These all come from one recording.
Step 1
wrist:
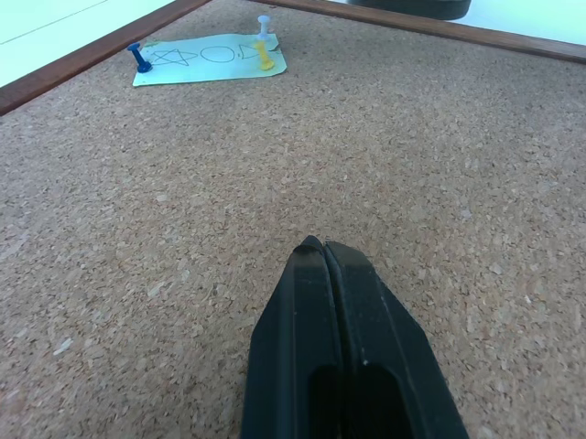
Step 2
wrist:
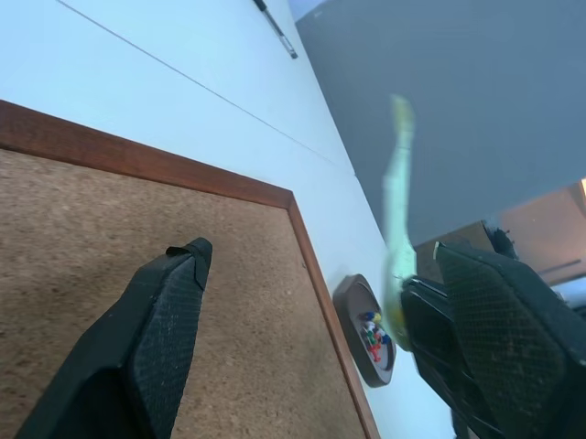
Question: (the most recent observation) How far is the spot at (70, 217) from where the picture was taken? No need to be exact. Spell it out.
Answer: one hundred twenty-one millimetres

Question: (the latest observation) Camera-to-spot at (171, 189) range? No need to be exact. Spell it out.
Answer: one hundred seventy-three millimetres

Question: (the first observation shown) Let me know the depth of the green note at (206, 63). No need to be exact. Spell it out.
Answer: one hundred eighty-nine millimetres

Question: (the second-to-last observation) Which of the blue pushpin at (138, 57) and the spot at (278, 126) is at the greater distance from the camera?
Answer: the blue pushpin at (138, 57)

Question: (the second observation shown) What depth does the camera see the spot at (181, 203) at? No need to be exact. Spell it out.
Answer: one hundred seventy-five millimetres

